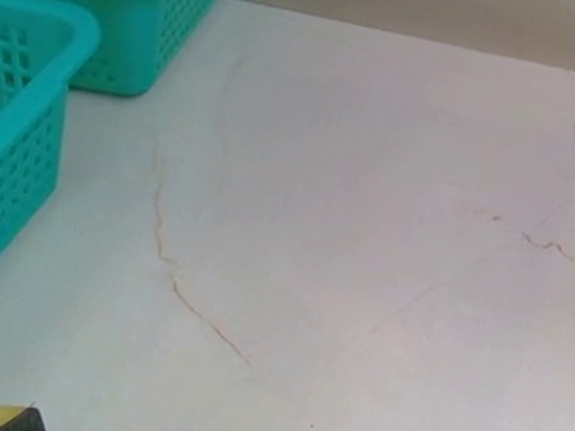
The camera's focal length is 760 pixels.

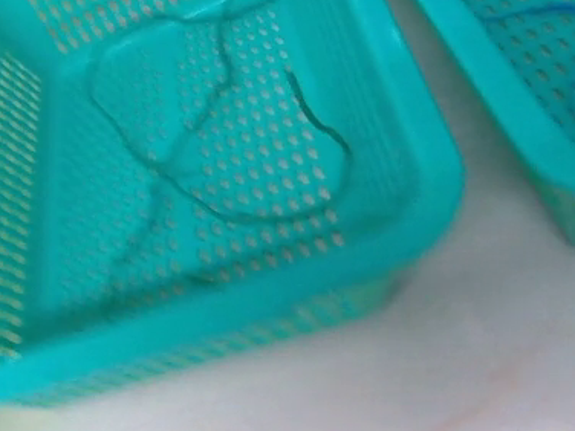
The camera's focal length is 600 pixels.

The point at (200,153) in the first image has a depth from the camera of 0.50 meters.
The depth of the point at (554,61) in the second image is 0.33 meters.
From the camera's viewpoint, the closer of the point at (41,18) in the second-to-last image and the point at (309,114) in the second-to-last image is the point at (41,18) in the second-to-last image.
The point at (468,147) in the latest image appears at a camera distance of 0.32 meters.
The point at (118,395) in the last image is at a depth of 0.30 meters.
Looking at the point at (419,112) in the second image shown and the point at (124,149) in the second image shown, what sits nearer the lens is the point at (419,112) in the second image shown.
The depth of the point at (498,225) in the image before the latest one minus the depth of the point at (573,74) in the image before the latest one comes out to -0.11 meters.
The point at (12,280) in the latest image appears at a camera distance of 0.33 meters.
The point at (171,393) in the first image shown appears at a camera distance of 0.38 meters.
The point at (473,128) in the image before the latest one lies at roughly 0.51 meters from the camera.
